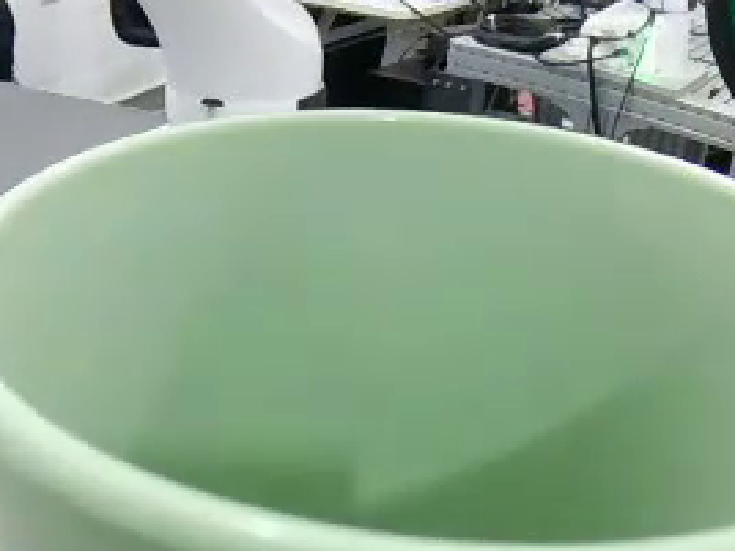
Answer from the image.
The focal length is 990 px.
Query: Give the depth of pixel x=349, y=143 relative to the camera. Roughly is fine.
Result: 12 cm
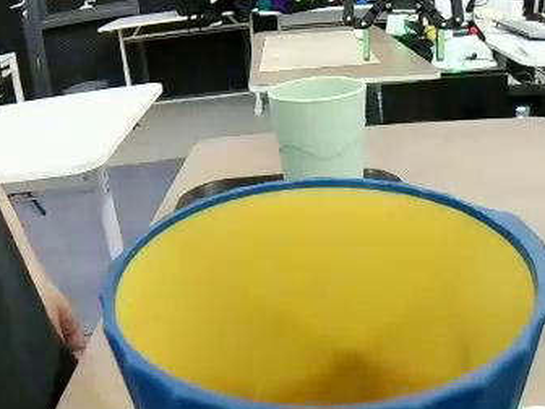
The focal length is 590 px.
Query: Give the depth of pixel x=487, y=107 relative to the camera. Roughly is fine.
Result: 181 cm
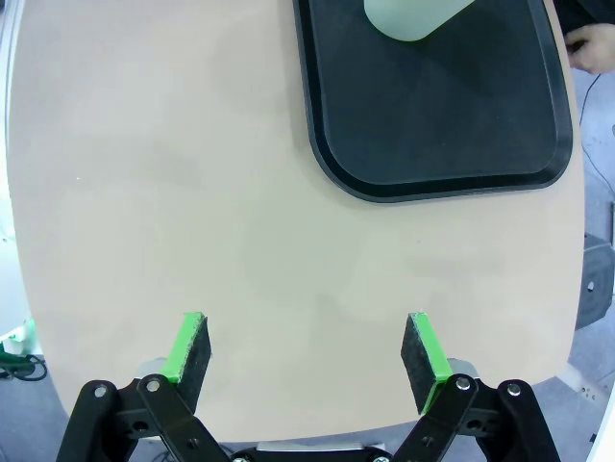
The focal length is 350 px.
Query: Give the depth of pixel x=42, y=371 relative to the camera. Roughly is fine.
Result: 117 cm
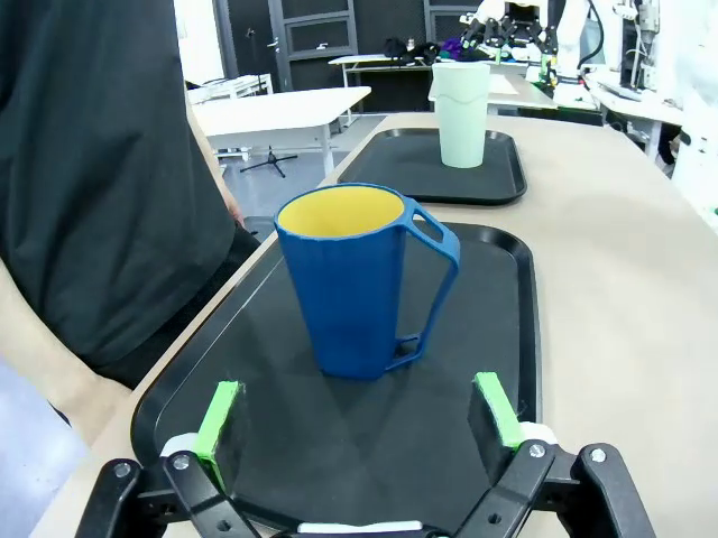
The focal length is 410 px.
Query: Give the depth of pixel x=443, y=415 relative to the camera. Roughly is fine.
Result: 24 cm
